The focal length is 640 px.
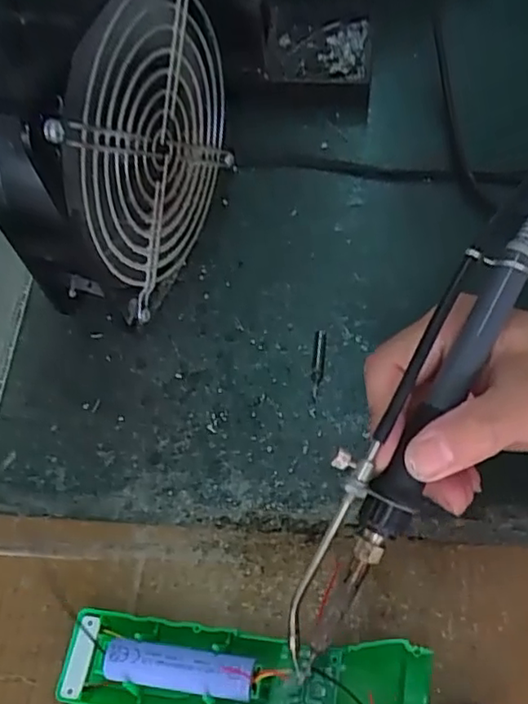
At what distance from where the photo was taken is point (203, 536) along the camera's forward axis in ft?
1.006

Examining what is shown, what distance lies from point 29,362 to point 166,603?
0.514ft

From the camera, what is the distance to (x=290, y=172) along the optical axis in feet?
1.378

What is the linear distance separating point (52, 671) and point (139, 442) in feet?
0.400

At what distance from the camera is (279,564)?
0.973 feet

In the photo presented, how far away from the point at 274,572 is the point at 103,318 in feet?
0.568

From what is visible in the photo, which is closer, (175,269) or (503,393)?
(503,393)

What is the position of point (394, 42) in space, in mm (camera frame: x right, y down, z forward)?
(85, -192, 456)

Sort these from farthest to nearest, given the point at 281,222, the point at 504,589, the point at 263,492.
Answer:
the point at 281,222 > the point at 263,492 > the point at 504,589

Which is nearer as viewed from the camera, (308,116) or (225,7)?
(225,7)

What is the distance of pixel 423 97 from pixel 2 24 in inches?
11.47

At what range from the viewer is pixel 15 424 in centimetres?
34.9

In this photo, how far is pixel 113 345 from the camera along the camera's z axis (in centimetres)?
36.9

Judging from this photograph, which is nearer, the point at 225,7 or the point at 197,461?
the point at 197,461

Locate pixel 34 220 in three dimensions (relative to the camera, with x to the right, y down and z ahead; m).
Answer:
(-0.103, -0.056, 0.308)

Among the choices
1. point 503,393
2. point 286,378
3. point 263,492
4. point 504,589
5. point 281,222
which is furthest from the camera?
point 281,222

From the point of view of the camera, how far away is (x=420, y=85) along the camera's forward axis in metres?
0.467

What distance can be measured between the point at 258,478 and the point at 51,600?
0.118 metres

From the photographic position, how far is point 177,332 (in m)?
0.372

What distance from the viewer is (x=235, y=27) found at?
0.386 metres

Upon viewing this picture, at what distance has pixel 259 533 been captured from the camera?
12.10 inches

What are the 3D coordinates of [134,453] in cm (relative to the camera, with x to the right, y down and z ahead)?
(-6.9, 5.5, 33.8)

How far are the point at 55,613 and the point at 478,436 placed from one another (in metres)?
0.210
